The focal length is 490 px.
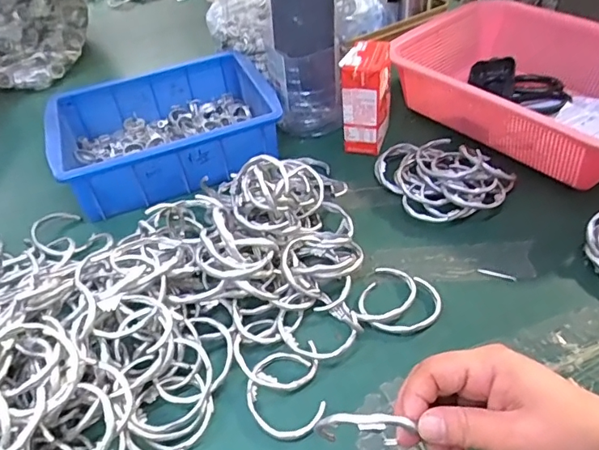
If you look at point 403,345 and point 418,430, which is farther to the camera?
point 403,345

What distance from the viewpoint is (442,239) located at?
18.57 inches

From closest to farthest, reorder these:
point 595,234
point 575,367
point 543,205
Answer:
point 575,367, point 595,234, point 543,205

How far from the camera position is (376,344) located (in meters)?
0.395

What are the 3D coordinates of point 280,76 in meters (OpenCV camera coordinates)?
(-0.022, -0.171, 0.569)

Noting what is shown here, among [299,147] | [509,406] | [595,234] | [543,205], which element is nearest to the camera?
[509,406]

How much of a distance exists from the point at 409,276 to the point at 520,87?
33.6cm

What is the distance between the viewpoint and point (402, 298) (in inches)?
16.82

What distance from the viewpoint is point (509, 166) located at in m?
0.531

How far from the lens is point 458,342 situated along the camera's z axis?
398 millimetres

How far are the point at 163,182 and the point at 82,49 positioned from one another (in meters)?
0.408

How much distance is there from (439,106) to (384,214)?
163 mm

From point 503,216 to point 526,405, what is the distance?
0.253 meters

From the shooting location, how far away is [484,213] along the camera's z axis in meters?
0.488

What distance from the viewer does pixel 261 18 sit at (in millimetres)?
646

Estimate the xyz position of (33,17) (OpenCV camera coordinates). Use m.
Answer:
(-0.391, -0.305, 0.726)

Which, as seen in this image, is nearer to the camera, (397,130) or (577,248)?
(577,248)

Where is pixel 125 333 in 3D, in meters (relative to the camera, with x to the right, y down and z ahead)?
(-0.130, 0.080, 0.367)

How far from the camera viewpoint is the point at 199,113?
0.617m

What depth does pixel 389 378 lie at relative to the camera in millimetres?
377

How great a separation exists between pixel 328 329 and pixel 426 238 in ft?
0.452

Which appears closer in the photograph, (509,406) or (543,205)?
(509,406)

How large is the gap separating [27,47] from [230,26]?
33.0cm
